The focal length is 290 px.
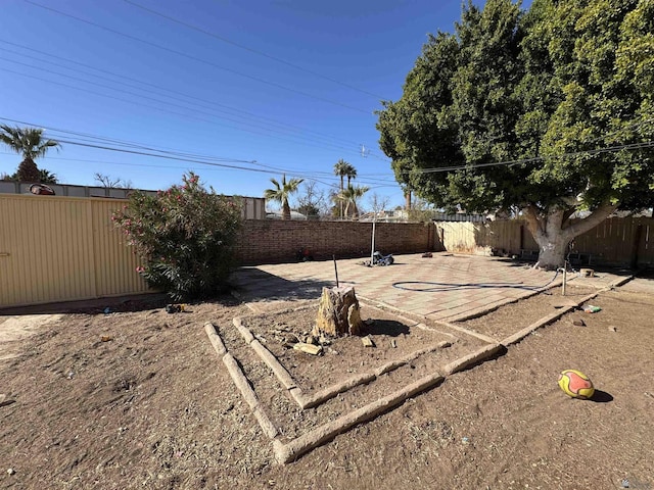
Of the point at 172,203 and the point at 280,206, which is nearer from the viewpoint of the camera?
the point at 172,203

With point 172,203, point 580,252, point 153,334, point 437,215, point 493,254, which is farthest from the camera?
point 437,215

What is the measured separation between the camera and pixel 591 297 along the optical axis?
602 cm

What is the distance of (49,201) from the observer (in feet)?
16.6

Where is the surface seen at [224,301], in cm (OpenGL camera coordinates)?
(-193, -106, -538)

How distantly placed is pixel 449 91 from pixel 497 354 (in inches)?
344

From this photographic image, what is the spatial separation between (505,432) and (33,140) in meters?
22.7

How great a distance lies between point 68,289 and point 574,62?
11.8m

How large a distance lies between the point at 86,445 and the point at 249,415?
111 centimetres

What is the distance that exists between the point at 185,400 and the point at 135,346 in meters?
1.53

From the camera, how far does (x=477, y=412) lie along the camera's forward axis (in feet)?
7.86

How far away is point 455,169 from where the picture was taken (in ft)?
29.1

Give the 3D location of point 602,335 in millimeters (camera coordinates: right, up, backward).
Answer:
(3916, -1286, -4074)

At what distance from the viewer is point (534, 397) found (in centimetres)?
262

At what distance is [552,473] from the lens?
6.02 ft

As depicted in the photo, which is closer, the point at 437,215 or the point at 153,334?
the point at 153,334

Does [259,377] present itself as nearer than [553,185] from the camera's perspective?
Yes

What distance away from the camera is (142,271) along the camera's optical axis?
5.42 metres

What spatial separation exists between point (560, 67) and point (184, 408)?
9954 mm

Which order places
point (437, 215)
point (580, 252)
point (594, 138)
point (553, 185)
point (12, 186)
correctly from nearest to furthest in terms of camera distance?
point (594, 138) < point (553, 185) < point (12, 186) < point (580, 252) < point (437, 215)

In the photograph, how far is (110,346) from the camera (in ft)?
11.5

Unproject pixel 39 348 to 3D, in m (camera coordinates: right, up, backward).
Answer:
(-3.42, -1.23, -3.41)

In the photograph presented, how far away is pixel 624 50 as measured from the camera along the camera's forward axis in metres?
5.77
